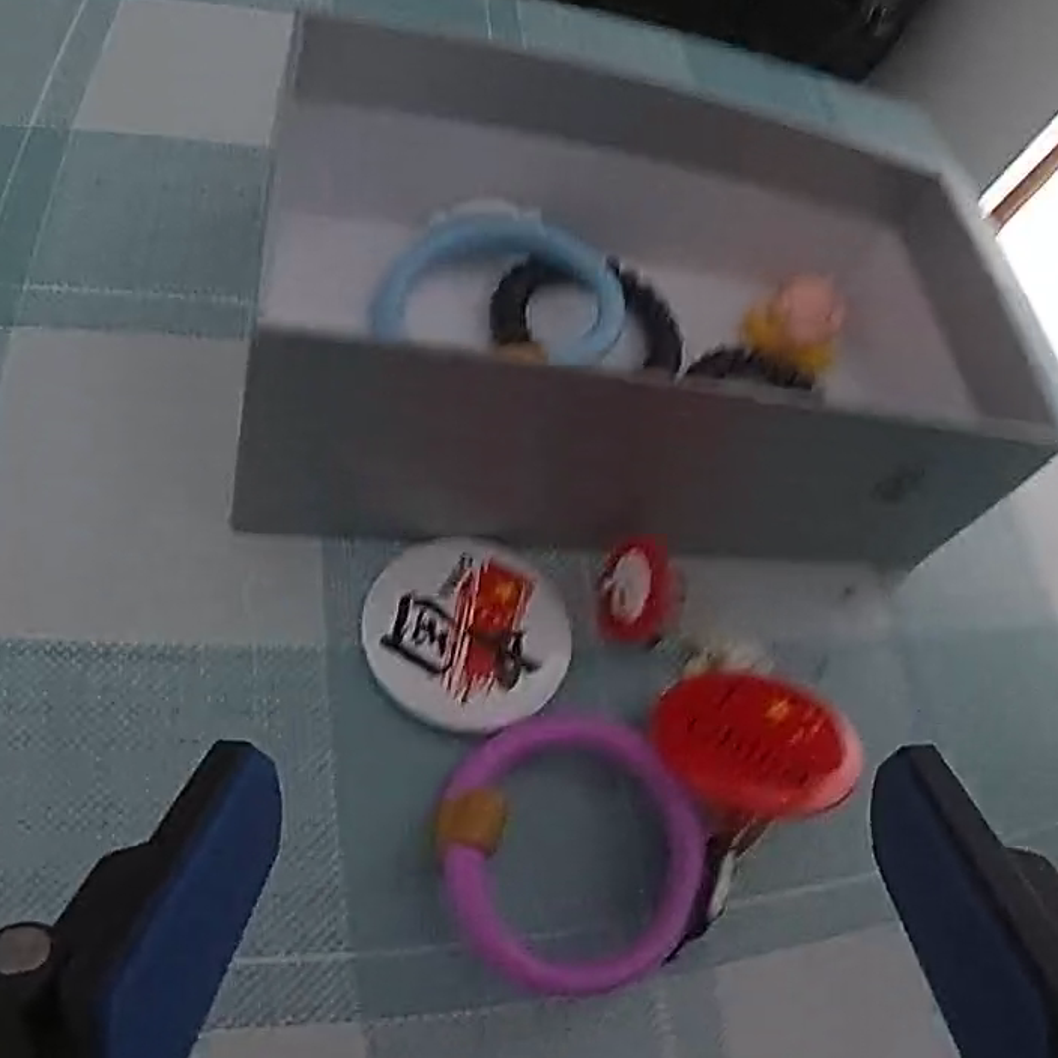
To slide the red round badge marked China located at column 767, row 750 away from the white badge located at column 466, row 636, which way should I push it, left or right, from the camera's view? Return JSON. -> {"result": "right"}
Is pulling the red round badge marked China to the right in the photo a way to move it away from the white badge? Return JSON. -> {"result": "yes"}
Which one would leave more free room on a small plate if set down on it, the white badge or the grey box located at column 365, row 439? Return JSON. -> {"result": "the white badge"}
